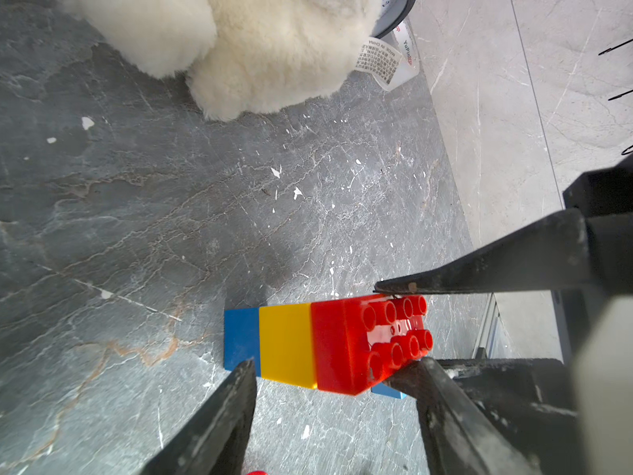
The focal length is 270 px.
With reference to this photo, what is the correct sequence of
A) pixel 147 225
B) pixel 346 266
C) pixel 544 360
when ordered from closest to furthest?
1. pixel 544 360
2. pixel 147 225
3. pixel 346 266

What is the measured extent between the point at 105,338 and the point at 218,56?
0.15m

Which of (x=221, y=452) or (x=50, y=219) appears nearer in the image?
(x=221, y=452)

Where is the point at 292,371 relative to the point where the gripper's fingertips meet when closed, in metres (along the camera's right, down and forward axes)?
(-0.017, 0.008, 0.023)

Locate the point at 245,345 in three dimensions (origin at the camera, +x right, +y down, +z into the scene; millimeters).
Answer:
(-37, 54, 149)

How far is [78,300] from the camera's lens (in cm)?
12.6

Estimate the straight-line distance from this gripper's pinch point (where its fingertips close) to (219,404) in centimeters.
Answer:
4.0

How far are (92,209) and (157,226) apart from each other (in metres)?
0.03

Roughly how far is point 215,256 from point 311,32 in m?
0.14

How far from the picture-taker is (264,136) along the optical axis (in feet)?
0.70

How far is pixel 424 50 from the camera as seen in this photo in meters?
0.59

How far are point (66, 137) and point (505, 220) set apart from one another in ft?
2.40

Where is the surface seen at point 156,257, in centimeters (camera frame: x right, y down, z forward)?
(-8.4, 1.0, 14.8)

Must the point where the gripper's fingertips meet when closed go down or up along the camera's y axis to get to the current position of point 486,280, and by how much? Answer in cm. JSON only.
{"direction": "up", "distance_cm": 3.3}

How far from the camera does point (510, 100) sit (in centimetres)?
52.5

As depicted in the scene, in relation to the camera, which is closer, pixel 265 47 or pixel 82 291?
pixel 82 291

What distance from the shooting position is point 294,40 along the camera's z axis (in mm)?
157

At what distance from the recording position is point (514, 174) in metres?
0.56

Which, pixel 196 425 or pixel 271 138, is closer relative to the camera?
pixel 196 425

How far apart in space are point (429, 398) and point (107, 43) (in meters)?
0.22

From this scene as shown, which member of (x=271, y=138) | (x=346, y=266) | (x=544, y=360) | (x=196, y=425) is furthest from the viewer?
(x=346, y=266)

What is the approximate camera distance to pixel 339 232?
0.26 meters

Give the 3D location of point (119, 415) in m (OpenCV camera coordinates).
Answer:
(-0.088, 0.075, 0.130)

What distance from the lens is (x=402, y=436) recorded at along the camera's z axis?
0.28 meters

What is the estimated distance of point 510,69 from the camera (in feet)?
1.68

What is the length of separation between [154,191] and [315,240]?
0.407 ft

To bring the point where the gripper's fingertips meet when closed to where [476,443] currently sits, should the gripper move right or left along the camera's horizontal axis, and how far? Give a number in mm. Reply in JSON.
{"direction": "right", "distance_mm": 29}
